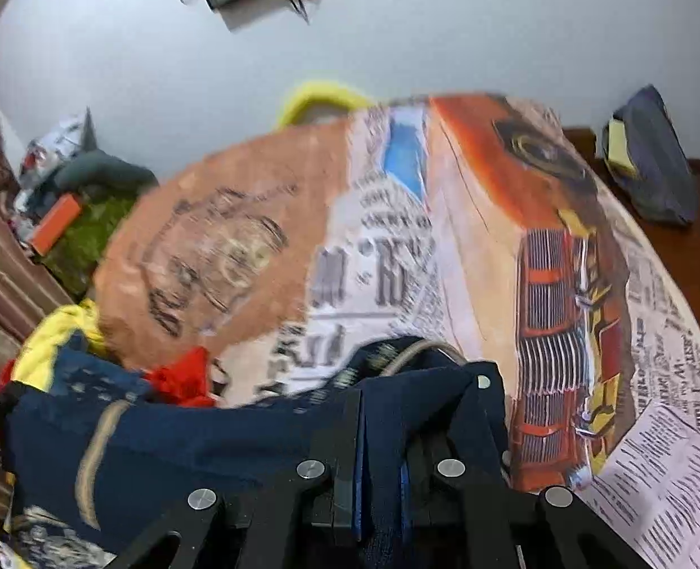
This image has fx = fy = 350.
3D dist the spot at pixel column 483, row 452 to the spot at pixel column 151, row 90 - 155.8 cm
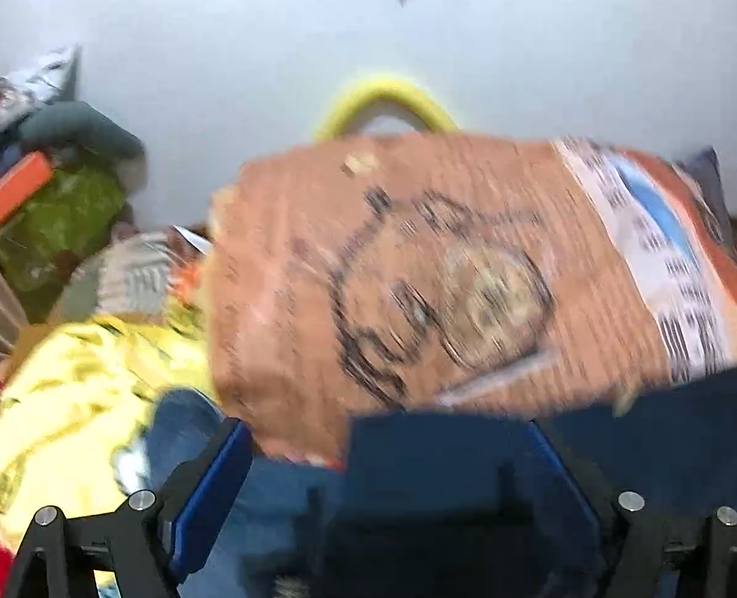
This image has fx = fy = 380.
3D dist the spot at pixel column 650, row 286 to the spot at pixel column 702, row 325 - 7.0 cm
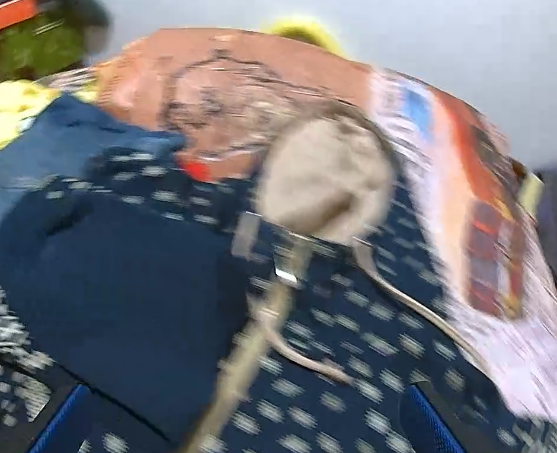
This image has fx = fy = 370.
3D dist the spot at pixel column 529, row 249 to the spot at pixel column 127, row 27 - 165.2 cm
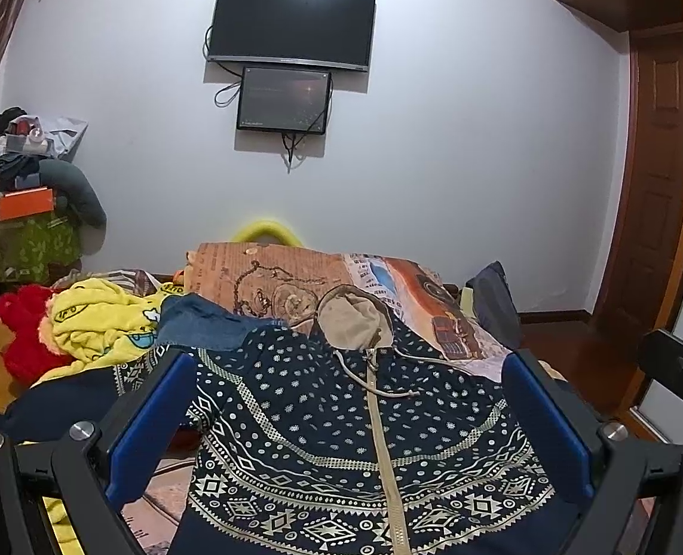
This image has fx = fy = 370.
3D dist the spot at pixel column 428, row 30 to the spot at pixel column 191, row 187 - 138.0 cm
